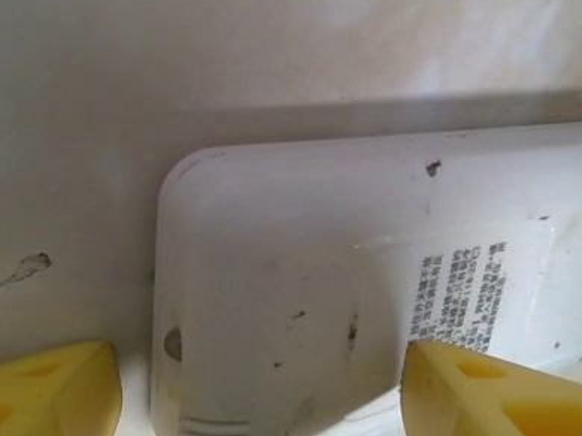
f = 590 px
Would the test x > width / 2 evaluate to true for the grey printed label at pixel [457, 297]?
yes
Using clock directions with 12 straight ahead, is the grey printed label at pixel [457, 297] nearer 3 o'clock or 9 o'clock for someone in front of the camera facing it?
9 o'clock
